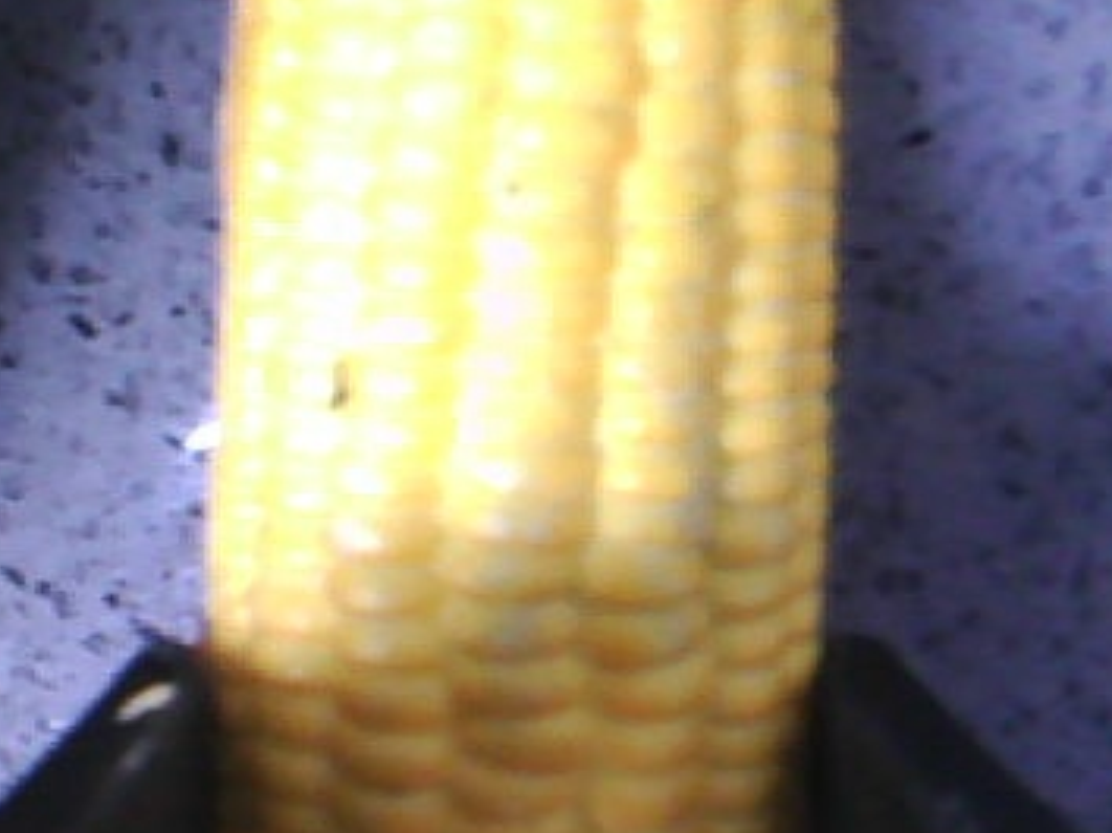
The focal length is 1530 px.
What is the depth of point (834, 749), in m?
0.097
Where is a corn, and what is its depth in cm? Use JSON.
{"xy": [535, 114], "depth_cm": 9.2}
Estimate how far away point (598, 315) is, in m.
0.092
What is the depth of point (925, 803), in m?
0.087
